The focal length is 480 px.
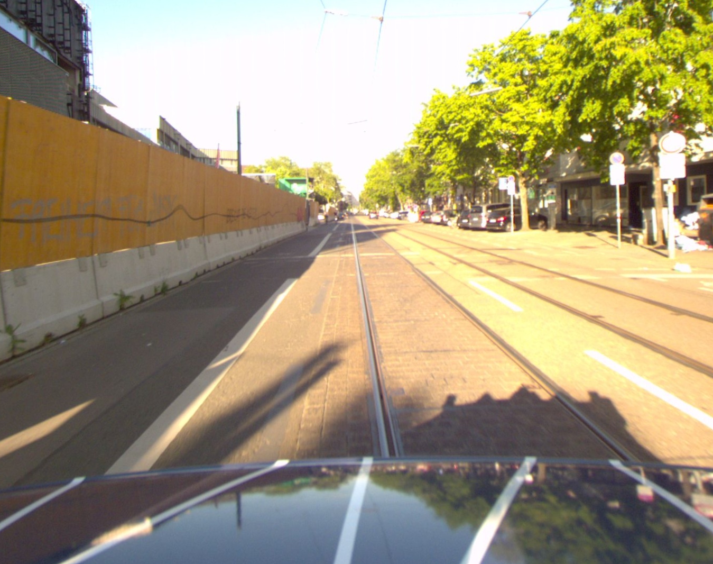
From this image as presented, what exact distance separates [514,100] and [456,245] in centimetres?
1048

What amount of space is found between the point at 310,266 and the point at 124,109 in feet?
212

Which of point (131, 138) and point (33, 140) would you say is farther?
point (131, 138)

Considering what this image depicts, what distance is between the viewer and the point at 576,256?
1576 centimetres

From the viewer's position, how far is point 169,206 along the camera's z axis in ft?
35.1

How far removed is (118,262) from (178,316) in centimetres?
142

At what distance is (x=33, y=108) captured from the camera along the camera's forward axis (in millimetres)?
30651

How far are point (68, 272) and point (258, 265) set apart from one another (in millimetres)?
8877

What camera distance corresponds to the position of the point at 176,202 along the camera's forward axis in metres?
11.0

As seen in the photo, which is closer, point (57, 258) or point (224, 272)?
point (57, 258)

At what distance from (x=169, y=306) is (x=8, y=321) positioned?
12.6 ft

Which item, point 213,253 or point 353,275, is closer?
point 353,275

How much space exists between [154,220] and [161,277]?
1200 millimetres

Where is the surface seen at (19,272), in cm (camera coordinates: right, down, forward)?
(-414, -15, 606)

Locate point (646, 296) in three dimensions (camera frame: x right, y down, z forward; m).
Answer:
(5.13, 0.23, 8.50)

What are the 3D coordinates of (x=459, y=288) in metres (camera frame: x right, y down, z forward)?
(2.10, 0.10, 9.87)

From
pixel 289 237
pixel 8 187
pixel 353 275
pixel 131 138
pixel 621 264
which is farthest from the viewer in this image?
pixel 131 138

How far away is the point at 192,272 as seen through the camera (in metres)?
12.2

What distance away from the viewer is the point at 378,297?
9.34 meters

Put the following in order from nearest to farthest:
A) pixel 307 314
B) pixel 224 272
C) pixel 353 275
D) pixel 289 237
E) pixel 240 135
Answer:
pixel 307 314 → pixel 353 275 → pixel 224 272 → pixel 289 237 → pixel 240 135

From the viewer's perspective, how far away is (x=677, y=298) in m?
8.31

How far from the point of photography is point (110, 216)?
26.5 feet

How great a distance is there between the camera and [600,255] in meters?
16.2
